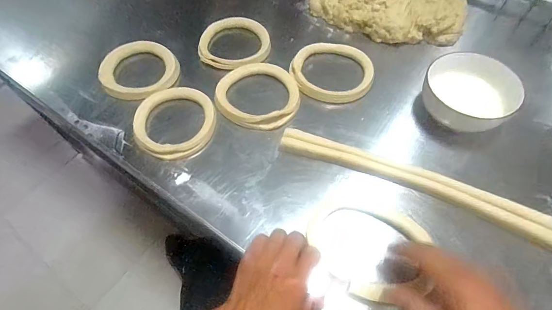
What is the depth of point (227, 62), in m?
0.609
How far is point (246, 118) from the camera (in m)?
0.533
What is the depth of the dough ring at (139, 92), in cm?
58.1
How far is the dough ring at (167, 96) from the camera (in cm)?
50.6
